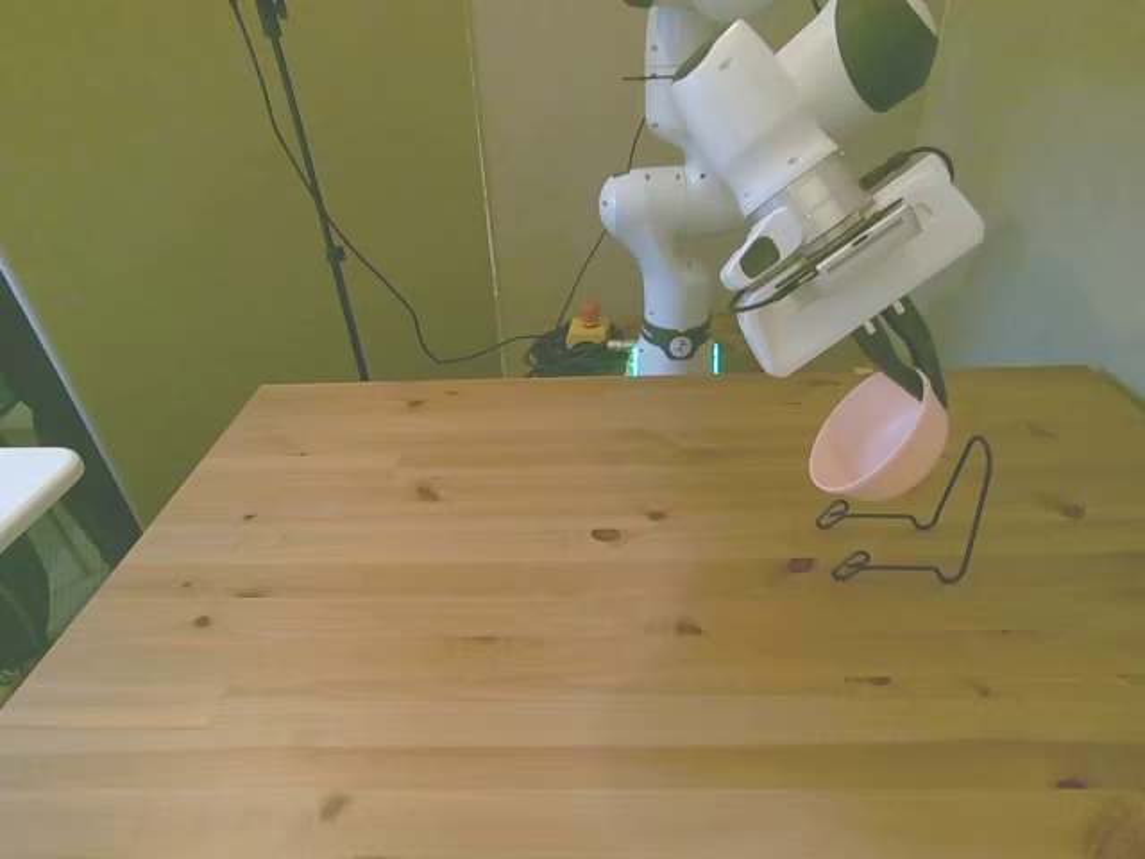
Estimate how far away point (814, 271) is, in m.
0.564
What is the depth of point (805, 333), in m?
0.572
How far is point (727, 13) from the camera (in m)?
0.730
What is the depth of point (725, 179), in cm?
56.9
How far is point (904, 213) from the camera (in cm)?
55.2
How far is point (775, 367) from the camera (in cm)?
57.9
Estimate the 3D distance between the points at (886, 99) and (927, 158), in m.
0.058
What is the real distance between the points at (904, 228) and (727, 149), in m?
0.152
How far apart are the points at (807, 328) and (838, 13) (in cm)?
24.2
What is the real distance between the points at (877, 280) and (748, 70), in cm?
18.7
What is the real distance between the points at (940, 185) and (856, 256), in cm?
7.8
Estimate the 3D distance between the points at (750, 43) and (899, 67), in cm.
11.6
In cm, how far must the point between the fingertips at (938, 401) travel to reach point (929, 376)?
2.8
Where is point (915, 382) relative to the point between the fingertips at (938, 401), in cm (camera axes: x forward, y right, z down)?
-1.2, -2.5, -1.6
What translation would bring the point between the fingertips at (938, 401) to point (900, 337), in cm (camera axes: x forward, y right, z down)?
-1.6, -3.9, -5.1
